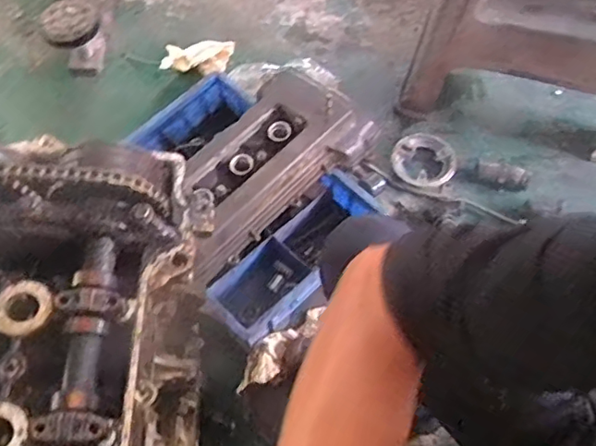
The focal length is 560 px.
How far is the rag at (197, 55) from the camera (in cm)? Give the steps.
Endpoints: (165, 48), (233, 51)
Physical size ≈ 14.8 cm
Size in the image = √((233 − 165)² + (51 − 48)²) = 68 px
Depth = focal length × physical size / size in the image = 560 × 14.8 / 68 = 121.9 cm
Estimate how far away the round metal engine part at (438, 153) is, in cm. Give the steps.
Endpoints: (390, 160), (457, 160)
Physical size ≈ 13.1 cm
Size in the image = 457 − 390 = 67 px
Depth = focal length × physical size / size in the image = 560 × 13.1 / 67 = 109.5 cm
